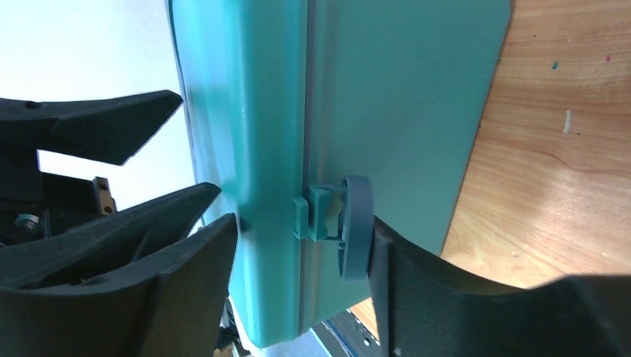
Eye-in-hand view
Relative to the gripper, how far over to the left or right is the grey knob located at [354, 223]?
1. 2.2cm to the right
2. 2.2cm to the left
1
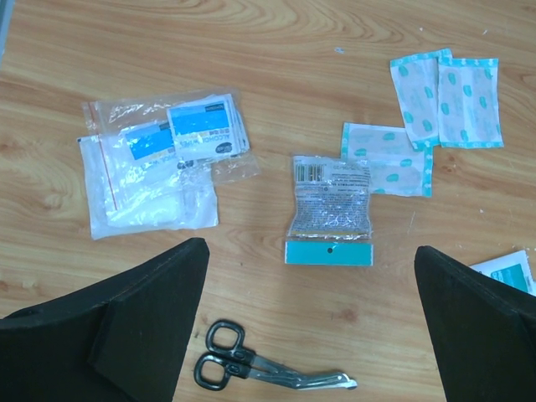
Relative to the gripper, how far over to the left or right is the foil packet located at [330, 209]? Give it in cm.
1.5cm to the right
